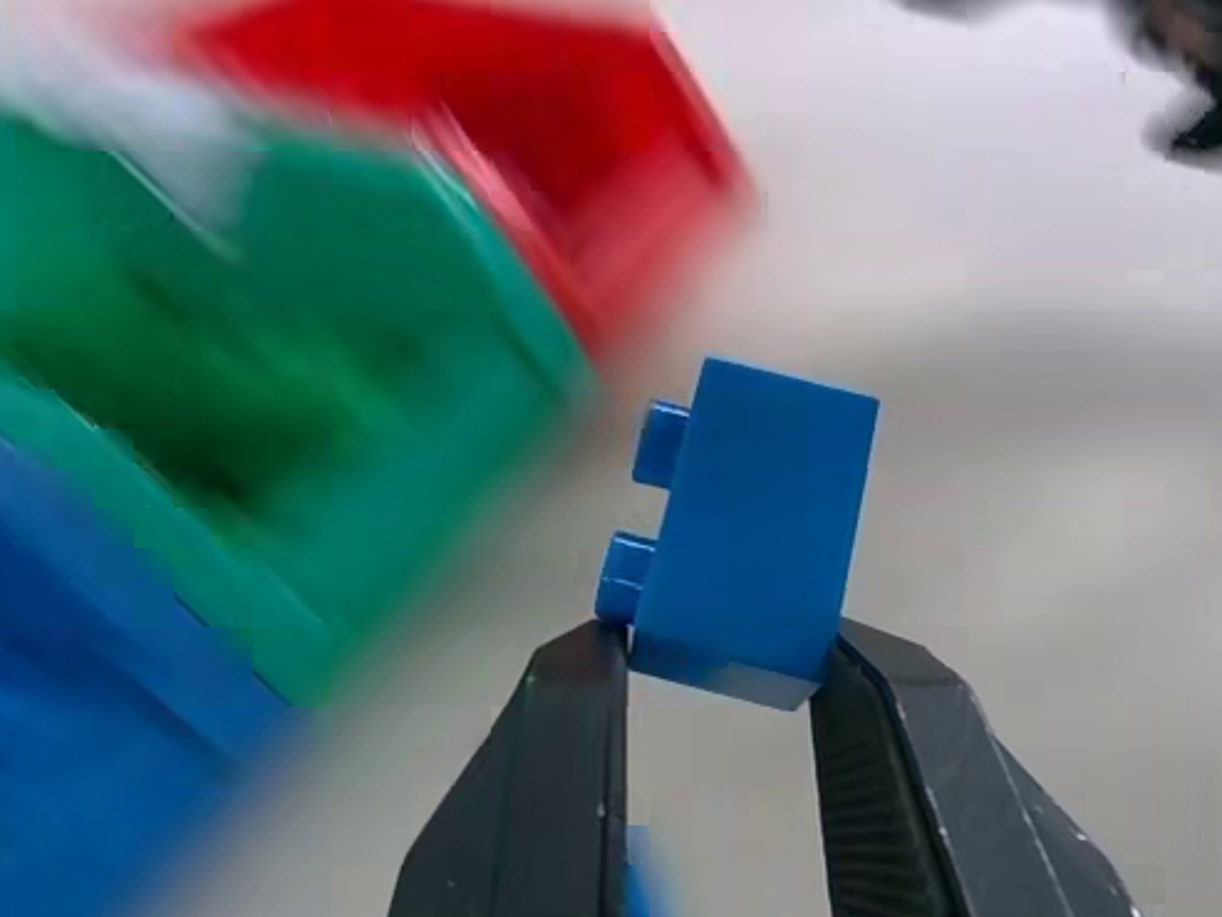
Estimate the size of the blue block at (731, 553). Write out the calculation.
Physical span ~ 3.4 cm
Endpoints: (698, 687), (777, 372)
Span in the image = sqrt((777 - 698)**2 + (687 - 372)**2) = 325 px
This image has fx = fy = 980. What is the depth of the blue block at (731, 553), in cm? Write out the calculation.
Depth = focal length * physical span / span in the image = 980 * 3.4 / 325 = 10.3 cm
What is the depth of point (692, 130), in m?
0.313
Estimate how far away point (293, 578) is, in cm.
19.9
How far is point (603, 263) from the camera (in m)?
0.273
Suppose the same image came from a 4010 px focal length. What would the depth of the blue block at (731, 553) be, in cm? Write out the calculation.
Depth = focal length * physical span / span in the image = 4010 * 3.4 / 325 = 42.0 cm
